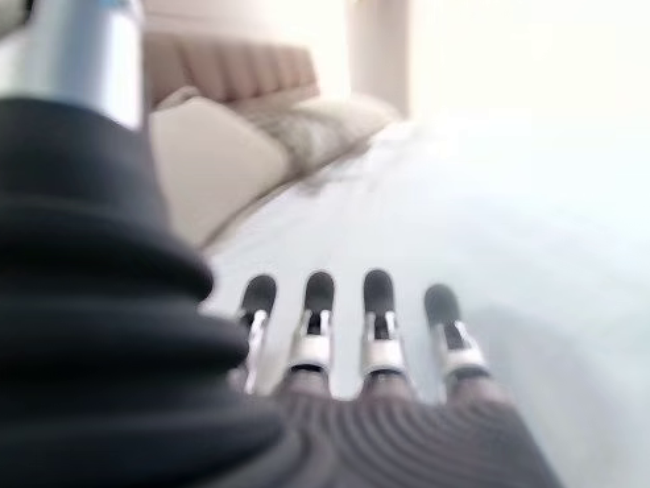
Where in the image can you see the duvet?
(574, 244)
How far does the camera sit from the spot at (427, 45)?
286.2 centimeters
